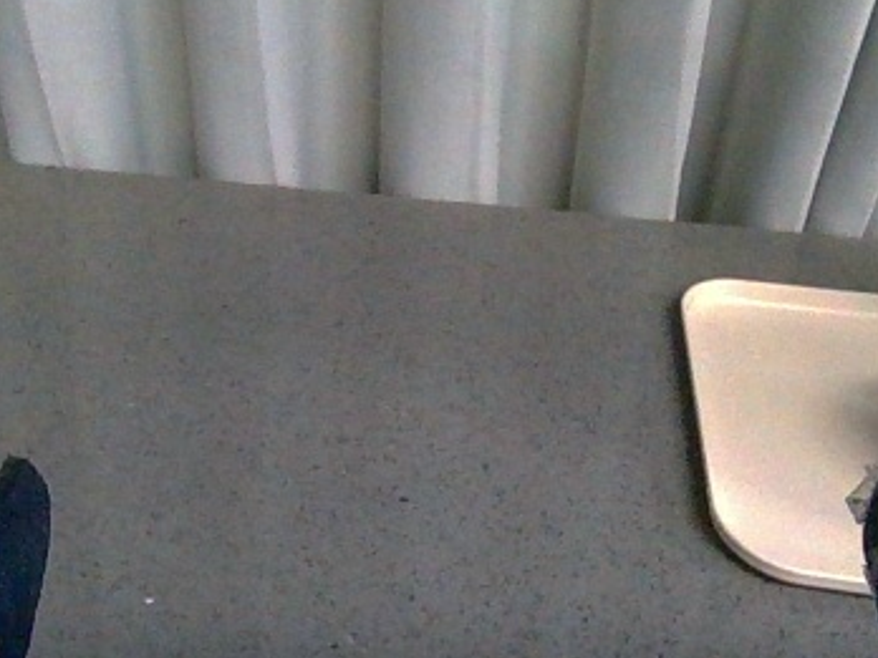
Measured left/right from the fingertips, the plate @ 813,427 sits 21.5 centimetres to the right.
The axial distance from the jaws to the plate @ 813,427 is 31.4 centimetres.
